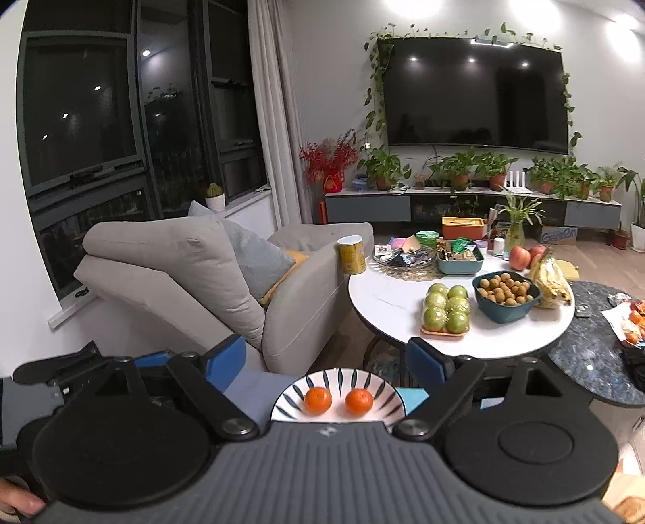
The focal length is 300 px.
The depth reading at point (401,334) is 72 centimetres.
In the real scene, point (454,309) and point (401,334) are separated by 15 centimetres, point to point.
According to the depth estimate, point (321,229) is 181 centimetres from the camera.
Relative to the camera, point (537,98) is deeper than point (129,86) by 70 centimetres.
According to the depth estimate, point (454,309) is 69 centimetres from the camera.
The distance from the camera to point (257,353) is 81 centimetres.
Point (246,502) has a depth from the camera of 4 centimetres.
